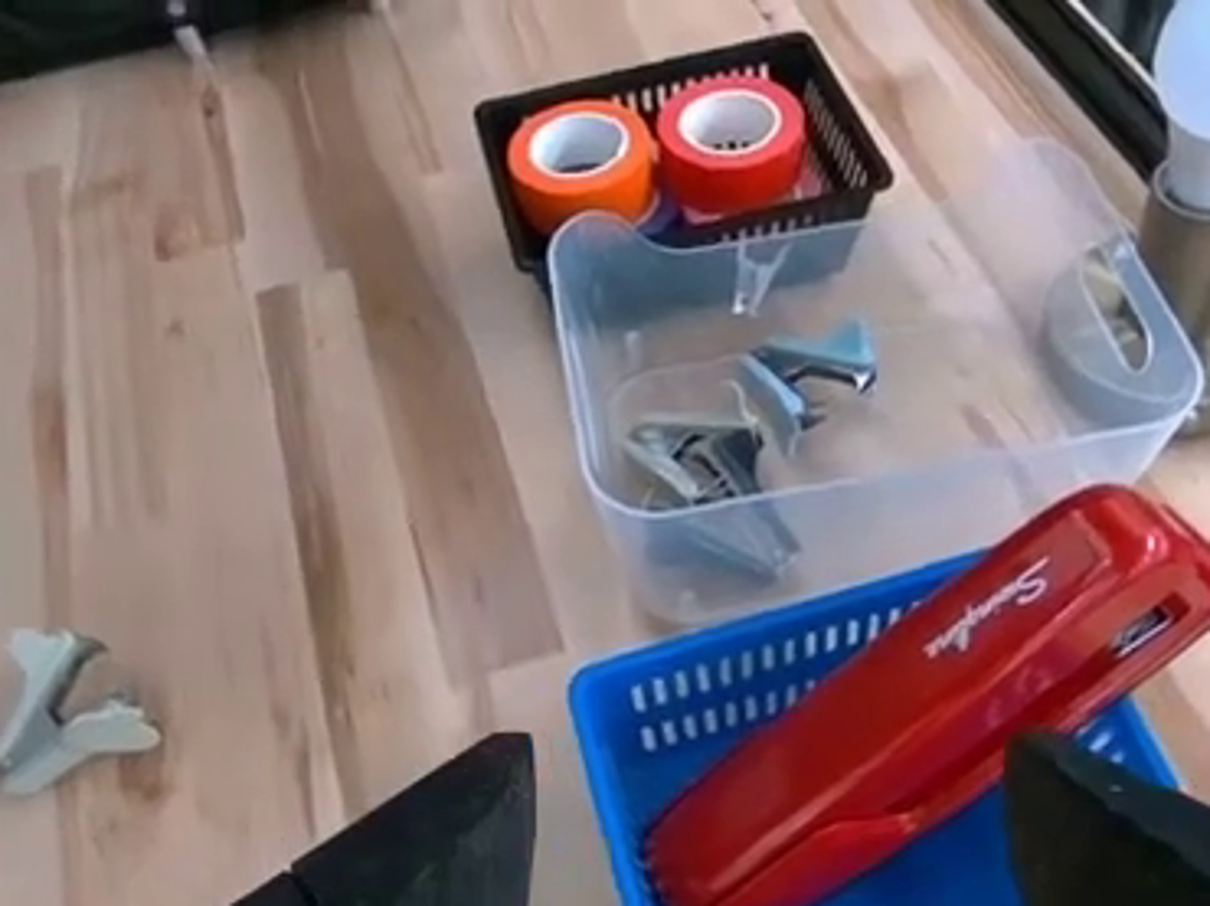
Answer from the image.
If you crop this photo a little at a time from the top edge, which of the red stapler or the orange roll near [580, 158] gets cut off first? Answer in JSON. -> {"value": "the orange roll"}
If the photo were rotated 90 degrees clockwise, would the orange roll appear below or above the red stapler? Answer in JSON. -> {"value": "above"}
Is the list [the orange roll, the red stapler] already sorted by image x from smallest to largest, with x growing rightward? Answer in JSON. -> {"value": "yes"}
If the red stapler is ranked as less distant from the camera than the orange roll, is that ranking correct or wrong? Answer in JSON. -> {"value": "correct"}
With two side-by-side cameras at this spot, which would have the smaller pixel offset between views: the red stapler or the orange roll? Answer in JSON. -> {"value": "the orange roll"}
